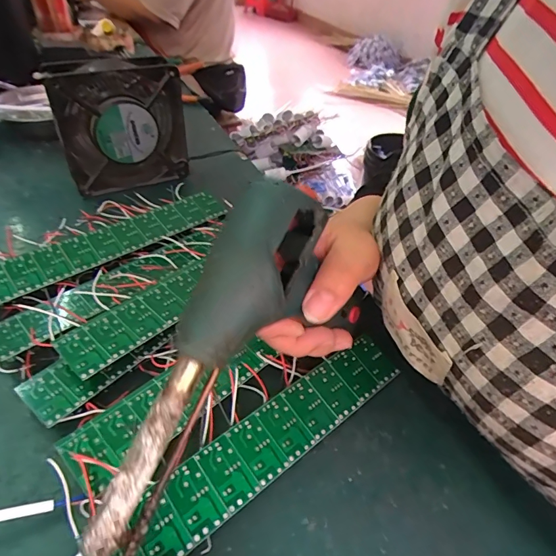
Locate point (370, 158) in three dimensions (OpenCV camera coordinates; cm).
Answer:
(37.9, -49.2, 166.9)

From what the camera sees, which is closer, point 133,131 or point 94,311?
point 94,311

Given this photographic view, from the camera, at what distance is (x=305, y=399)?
248 mm

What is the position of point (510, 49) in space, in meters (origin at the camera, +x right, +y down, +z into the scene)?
(0.108, -0.106, 0.188)

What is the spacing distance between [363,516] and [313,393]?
6.9cm

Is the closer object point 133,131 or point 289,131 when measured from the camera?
point 133,131

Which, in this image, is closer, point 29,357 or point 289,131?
point 29,357

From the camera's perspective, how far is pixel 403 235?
221 millimetres

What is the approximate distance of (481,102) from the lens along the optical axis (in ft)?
0.621

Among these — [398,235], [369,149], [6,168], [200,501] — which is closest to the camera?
[200,501]

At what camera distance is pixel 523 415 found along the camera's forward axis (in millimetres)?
158

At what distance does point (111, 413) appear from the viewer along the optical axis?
0.232 m

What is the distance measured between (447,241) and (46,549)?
241mm

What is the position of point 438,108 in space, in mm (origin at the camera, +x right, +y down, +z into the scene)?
(88, -93, 223)

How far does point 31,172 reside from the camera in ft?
1.546

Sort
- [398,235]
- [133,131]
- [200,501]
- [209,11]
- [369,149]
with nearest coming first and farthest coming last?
[200,501] → [398,235] → [133,131] → [209,11] → [369,149]

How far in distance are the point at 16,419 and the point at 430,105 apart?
303mm

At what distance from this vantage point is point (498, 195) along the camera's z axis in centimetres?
17.7

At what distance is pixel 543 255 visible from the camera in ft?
0.492

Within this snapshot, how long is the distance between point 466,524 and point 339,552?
71mm

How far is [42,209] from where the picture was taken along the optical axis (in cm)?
41.1

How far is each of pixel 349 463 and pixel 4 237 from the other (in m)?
0.355

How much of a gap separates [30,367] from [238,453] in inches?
6.09
